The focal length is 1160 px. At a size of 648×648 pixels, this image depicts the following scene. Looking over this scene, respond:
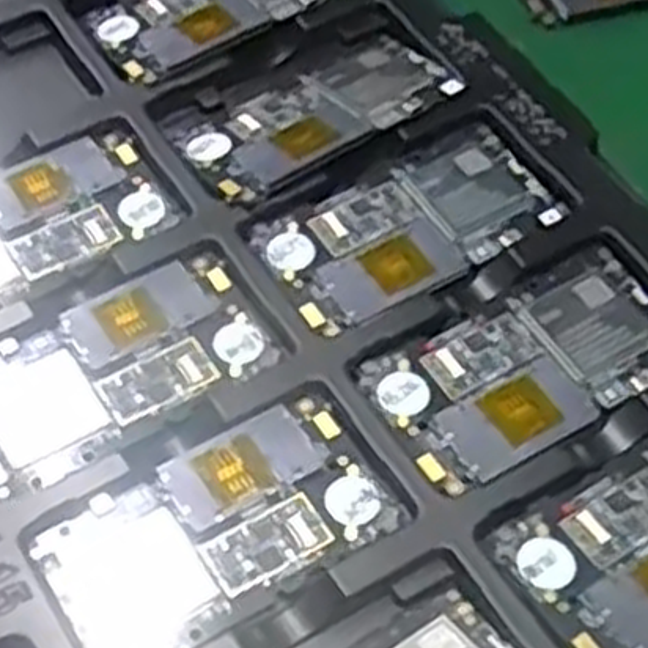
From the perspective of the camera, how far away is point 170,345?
463 millimetres

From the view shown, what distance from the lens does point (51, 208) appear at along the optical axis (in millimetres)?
501

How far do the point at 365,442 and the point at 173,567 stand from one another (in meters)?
0.089

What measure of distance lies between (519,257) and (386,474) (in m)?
0.117

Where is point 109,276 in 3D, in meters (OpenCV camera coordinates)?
(-0.090, -0.020, 0.483)

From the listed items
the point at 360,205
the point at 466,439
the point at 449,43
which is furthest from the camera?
the point at 449,43

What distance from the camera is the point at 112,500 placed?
421 millimetres

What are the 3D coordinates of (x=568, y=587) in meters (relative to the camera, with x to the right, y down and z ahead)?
(0.085, 0.092, 0.404)

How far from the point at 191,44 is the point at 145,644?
291 mm

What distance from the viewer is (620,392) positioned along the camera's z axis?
0.458 m

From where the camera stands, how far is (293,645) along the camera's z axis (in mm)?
397

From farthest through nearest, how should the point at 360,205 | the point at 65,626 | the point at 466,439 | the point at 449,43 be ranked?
1. the point at 449,43
2. the point at 360,205
3. the point at 466,439
4. the point at 65,626

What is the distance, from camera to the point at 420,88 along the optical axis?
54.5 cm

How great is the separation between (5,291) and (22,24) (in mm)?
156

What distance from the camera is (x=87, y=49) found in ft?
1.801

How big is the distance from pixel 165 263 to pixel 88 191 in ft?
0.175

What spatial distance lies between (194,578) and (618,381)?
182mm

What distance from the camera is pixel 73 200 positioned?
504 millimetres

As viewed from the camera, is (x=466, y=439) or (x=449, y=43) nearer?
(x=466, y=439)

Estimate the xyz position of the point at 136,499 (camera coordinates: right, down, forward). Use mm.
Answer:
(-70, 65, 423)

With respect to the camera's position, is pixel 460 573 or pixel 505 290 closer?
pixel 460 573

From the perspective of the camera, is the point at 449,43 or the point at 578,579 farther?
the point at 449,43

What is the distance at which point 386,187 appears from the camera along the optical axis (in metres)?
0.512
